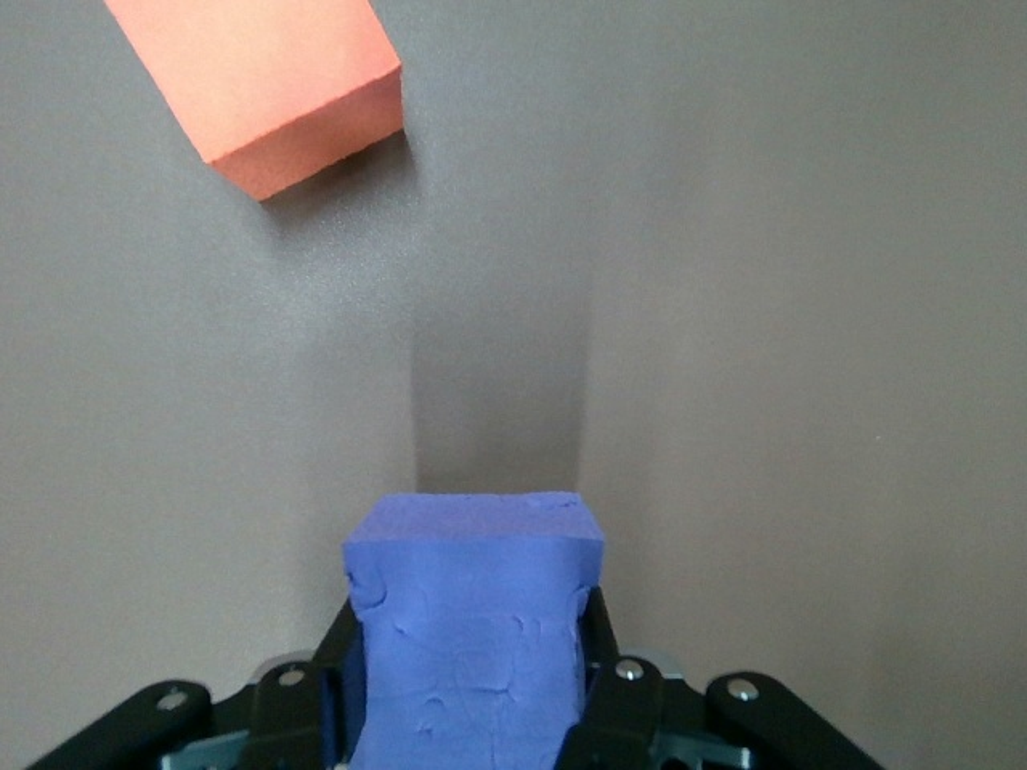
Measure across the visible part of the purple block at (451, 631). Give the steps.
Physical span ≈ 4.6 cm
Opposite edges: (365, 631), (576, 631)
Span in pixels = 576 − 365 = 211 px
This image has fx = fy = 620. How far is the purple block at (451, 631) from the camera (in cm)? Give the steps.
Depth = focal length × physical span ÷ span in pixels = 620 × 4.6 ÷ 211 = 13.5 cm
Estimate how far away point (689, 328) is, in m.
0.247
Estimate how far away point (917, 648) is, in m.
0.281
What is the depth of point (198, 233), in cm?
21.6
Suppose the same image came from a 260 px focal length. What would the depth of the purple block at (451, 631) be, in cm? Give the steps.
Depth = focal length × physical span ÷ span in pixels = 260 × 4.6 ÷ 211 = 5.7 cm
